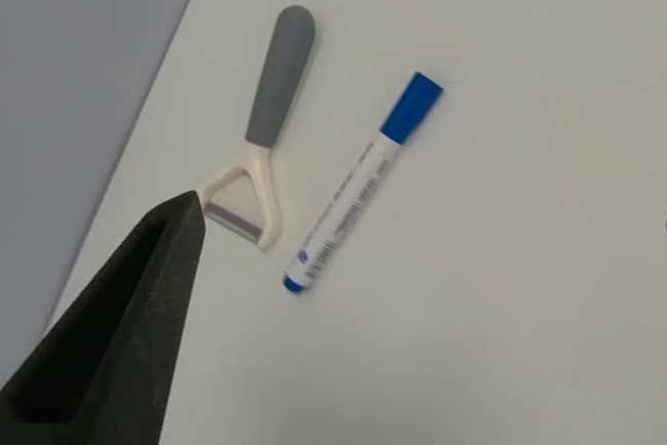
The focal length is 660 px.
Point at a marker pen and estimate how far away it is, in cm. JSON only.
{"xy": [363, 180], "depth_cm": 37.1}
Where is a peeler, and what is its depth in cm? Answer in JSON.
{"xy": [263, 135], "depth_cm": 40.4}
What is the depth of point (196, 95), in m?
0.448
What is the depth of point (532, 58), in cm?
34.1
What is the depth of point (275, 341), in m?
0.411
